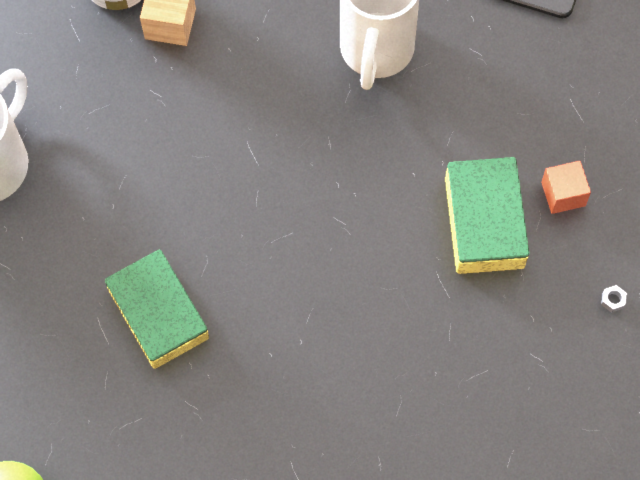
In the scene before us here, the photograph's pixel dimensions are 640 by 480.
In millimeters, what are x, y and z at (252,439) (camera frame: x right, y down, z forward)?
(-57, 170, 1328)

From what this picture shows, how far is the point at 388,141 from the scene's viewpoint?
56.16 inches

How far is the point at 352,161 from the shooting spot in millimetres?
1420

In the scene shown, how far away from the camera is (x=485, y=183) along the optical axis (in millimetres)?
1373

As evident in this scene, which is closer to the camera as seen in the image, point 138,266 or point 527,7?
point 138,266

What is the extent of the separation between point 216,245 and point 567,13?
39.7 cm

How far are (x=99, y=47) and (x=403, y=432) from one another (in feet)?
1.517

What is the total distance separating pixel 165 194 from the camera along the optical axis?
1.410 metres

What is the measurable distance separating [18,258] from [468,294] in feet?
1.313

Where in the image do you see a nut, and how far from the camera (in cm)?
[611, 305], 135.7 cm

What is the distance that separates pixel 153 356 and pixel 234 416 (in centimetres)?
8.6

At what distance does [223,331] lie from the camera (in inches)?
53.64

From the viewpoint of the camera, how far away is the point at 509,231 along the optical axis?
135.6 cm

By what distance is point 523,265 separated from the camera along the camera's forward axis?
1371 mm

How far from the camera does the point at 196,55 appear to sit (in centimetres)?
146.0

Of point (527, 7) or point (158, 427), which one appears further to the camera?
point (527, 7)

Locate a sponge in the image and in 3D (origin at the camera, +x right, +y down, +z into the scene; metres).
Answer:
(157, 308), at (-0.140, 0.059, 1.341)

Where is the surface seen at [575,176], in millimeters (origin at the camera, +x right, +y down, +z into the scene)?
(225, -56, 1378)
